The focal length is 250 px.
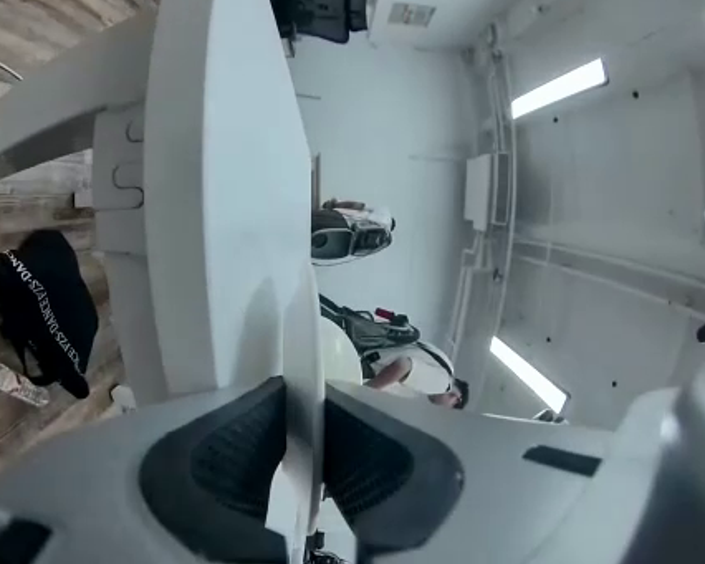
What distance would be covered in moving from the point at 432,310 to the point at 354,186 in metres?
2.161

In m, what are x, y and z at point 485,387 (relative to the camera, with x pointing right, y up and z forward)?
(2.159, -1.685, 3.822)

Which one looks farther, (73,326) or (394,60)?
(394,60)

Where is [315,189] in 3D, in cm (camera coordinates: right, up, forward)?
(-35.5, 93.9, 239.8)

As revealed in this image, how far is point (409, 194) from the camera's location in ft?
11.028

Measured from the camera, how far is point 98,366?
1.819ft

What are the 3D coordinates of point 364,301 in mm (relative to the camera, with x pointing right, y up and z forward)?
(184, -290, 3698)

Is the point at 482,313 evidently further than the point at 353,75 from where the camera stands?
Yes

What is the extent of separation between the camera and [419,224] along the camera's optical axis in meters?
3.486

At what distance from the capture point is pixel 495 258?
304.6 centimetres

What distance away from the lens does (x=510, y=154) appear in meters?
2.482

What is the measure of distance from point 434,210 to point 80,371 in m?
3.780

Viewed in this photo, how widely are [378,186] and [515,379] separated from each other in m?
3.291

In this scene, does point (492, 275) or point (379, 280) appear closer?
point (492, 275)

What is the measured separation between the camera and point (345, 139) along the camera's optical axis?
306.8 centimetres

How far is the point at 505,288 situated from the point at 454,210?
1.323 m

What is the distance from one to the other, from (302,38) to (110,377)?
4.226 metres

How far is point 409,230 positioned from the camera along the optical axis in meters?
3.494

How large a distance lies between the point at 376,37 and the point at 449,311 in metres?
4.131

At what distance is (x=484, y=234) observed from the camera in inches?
121.76

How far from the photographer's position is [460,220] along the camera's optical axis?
139.28 inches
